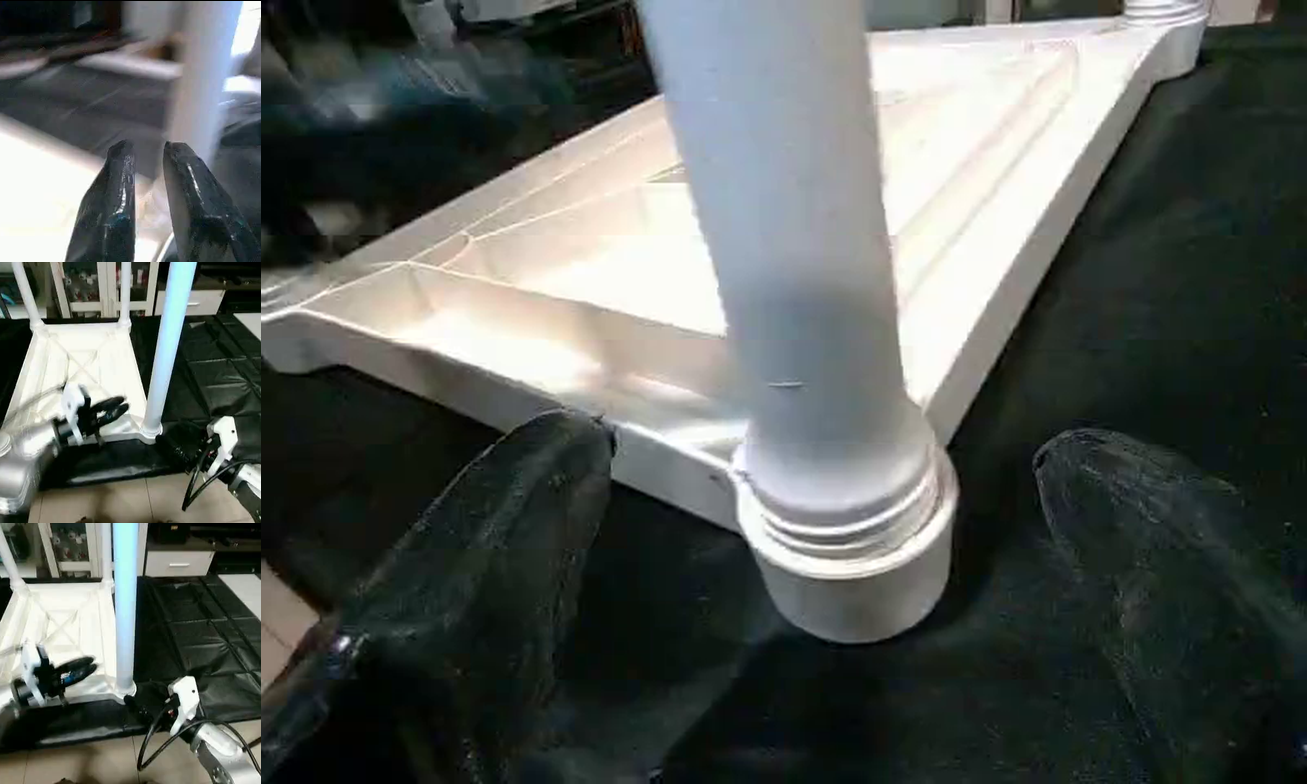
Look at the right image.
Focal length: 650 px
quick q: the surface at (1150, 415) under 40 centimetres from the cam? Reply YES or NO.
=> YES
